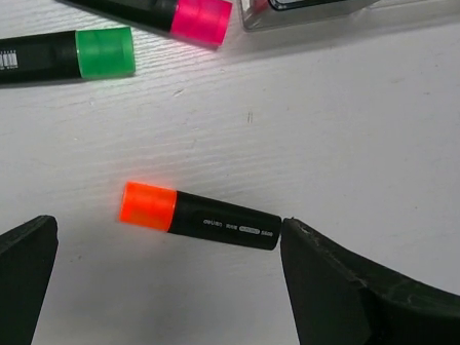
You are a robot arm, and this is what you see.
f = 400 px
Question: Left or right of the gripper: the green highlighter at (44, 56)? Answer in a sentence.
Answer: To bring the tool in line with the green highlighter at (44, 56), nudge it left.

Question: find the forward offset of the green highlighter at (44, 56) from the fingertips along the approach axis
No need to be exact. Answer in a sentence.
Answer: Along the gripper's pointing direction, the green highlighter at (44, 56) lies ahead of the fingertips by 12 cm.

